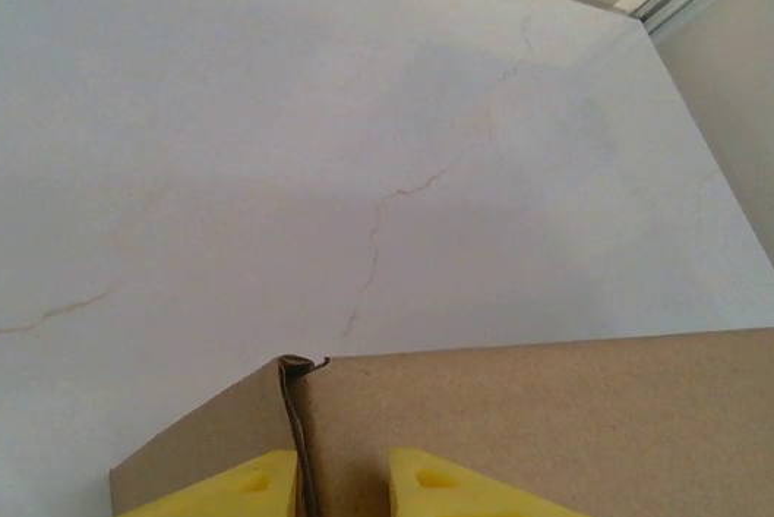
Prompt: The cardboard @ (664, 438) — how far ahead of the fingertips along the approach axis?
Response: 3.9 centimeters

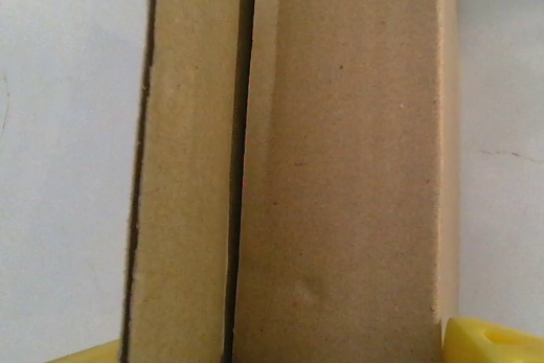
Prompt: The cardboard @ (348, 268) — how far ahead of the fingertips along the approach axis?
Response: 0.6 centimeters

